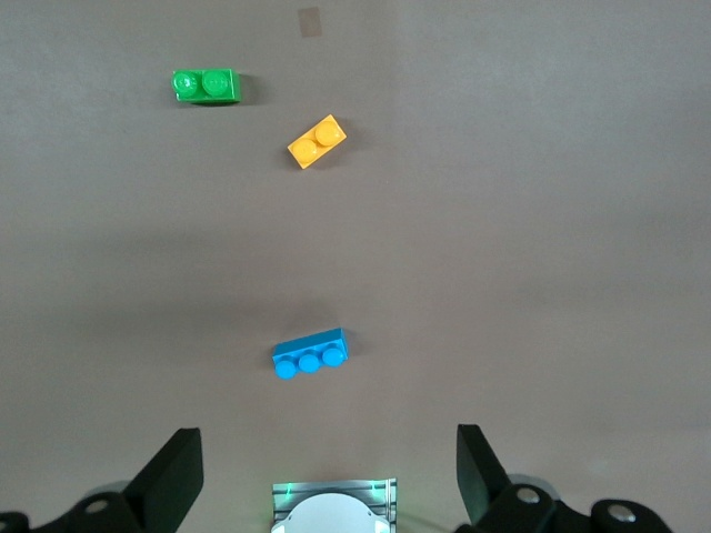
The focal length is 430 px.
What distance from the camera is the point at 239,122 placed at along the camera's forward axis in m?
0.513

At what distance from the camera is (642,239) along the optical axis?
0.581 m

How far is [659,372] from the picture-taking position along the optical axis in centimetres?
64.5

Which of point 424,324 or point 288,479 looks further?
point 288,479

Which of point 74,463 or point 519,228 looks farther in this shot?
point 74,463

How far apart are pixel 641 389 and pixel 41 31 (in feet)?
3.016

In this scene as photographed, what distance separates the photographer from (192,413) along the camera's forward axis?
0.625m

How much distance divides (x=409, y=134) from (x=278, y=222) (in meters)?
0.197

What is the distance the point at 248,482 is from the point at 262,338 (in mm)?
250

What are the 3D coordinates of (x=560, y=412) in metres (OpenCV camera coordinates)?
(0.310, 0.217, 0.657)

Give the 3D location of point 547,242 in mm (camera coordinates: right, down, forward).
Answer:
(253, -39, 576)

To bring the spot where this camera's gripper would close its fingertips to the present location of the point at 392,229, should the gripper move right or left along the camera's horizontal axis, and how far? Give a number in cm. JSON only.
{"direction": "right", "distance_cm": 5.4}

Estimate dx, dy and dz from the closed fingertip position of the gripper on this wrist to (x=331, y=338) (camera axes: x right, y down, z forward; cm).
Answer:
(-2.6, 2.7, 40.9)

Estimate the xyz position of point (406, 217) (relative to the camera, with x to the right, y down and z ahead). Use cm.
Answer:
(6.1, -7.0, 55.7)

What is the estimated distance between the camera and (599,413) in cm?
66.1

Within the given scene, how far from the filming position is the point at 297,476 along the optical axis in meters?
0.668

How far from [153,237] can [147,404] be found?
0.821 ft

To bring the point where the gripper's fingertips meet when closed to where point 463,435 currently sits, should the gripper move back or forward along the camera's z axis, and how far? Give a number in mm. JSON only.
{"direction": "back", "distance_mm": 20}

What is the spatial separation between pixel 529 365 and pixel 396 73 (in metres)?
0.443

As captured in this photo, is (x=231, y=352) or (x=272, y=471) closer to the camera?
(x=231, y=352)

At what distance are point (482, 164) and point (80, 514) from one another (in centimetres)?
53.0

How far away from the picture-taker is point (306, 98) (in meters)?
0.509

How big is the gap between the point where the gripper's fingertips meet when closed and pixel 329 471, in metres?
0.563

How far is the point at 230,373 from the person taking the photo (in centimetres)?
60.9

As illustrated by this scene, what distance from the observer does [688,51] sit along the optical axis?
51.4 cm
